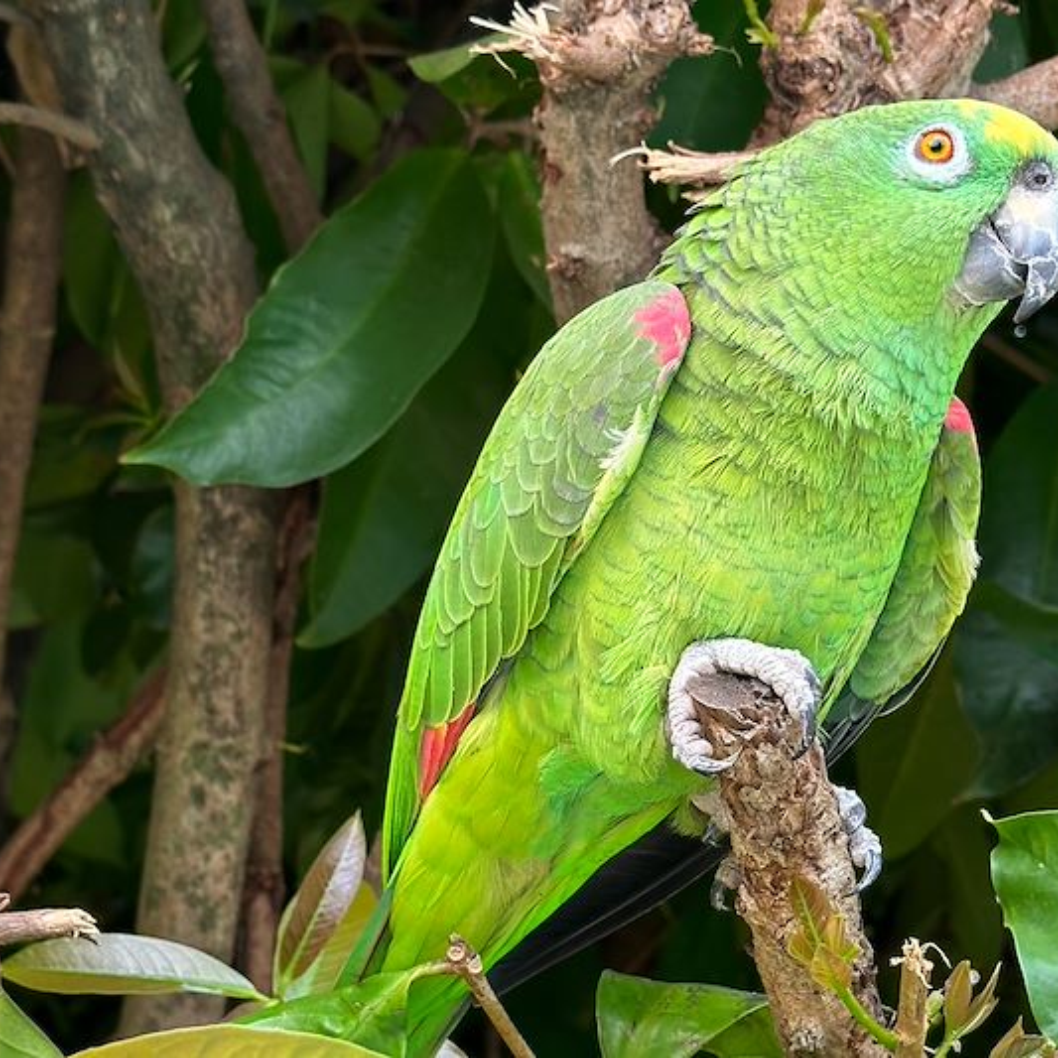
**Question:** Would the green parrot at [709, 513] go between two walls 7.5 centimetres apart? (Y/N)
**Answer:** N

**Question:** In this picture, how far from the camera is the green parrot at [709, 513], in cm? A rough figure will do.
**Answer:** The green parrot at [709, 513] has a depth from the camera of 75 centimetres.

